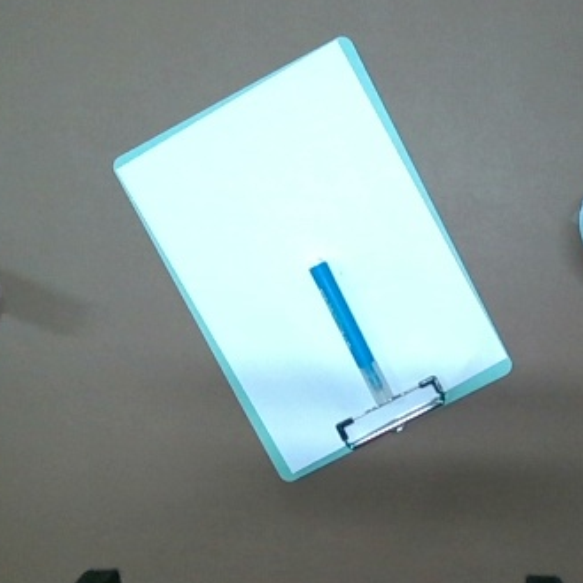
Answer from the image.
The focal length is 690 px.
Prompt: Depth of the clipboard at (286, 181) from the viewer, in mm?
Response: 568 mm

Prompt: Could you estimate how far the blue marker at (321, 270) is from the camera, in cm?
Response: 56.3 cm

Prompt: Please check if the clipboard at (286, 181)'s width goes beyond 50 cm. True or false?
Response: false

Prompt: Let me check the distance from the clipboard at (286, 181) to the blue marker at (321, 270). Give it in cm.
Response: 8.0 cm

